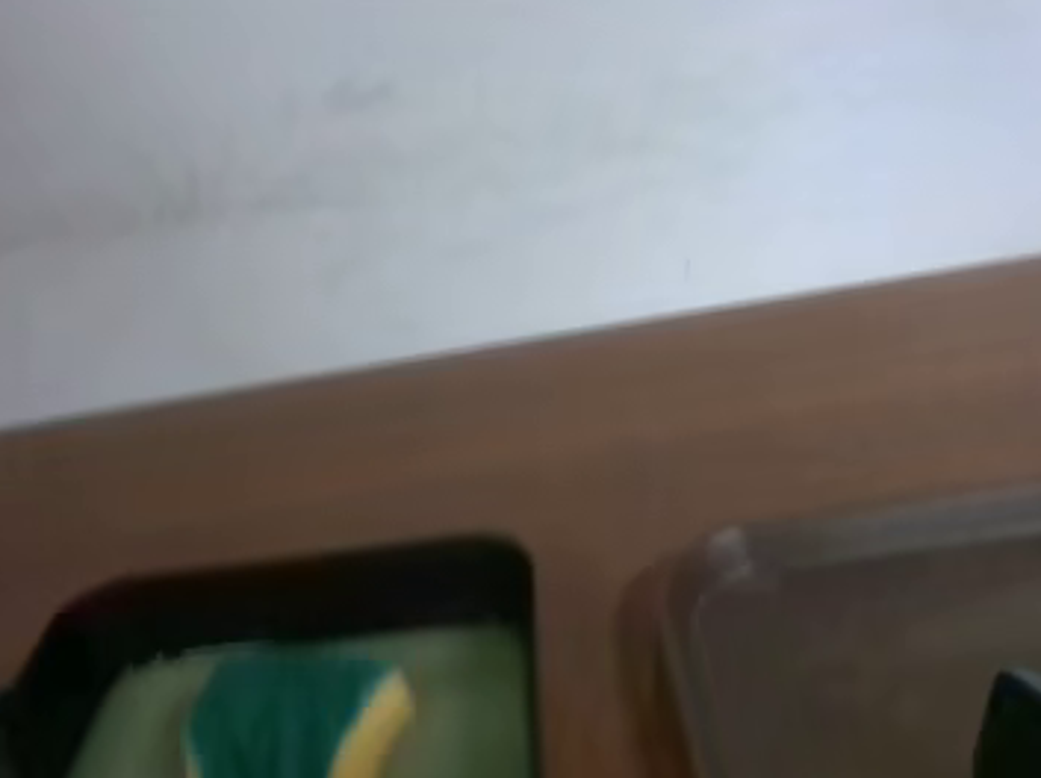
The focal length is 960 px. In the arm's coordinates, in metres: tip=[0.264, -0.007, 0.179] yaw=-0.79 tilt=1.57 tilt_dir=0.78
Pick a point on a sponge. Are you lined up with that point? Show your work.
Sponge: at (296, 714)
Where the gripper would land if lowered vertically: below the image
Offset right in the image ≈ -0.092 m
Offset up in the image ≈ 0.162 m
Image right, in the arm's axes = (cos(yaw), sin(yaw)) = (cos(-0.79), sin(-0.79)) = (0.704, -0.710)
Image up, in the arm's axes = (-sin(yaw), cos(yaw)) = (0.710, 0.704)
Move = offset right * image right + offset up * image up = -0.092 * (0.704, -0.710) + 0.162 * (0.710, 0.704) = (0.050, 0.179) m
Target = tip + move = (0.264, -0.007) + (0.050, 0.179) = (0.314, 0.172) m
Distance to move = sqrt(0.050^2 + 0.179^2) = 0.186 m
Lined up (within 0.02 m)? 0.186 >= 0.02, so no
